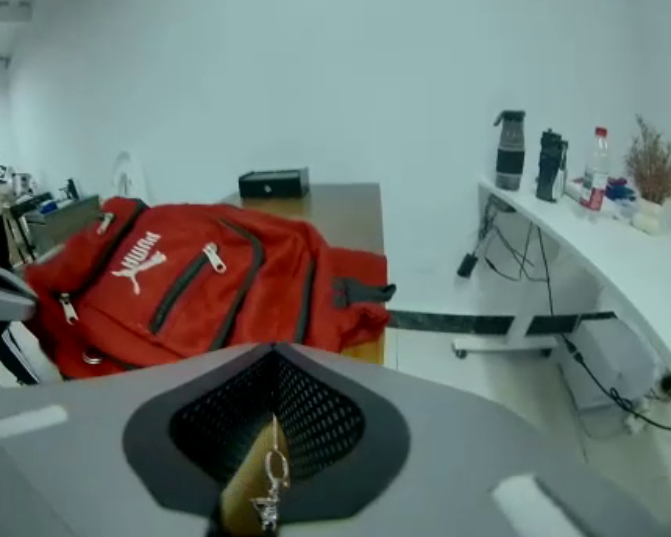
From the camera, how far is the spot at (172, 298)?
Looking through the camera, the spot at (172, 298) is about 0.217 metres away.
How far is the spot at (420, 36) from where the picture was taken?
The z-distance from the camera to the spot at (420, 36) is 0.590 metres.
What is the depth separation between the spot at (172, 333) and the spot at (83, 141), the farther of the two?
The spot at (83, 141) is farther from the camera than the spot at (172, 333) by 0.726 metres.
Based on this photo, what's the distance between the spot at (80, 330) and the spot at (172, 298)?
The actual distance between the spot at (80, 330) and the spot at (172, 298) is close to 0.122 metres.
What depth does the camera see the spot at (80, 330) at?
The distance from the camera to the spot at (80, 330) comes out to 0.168 metres.
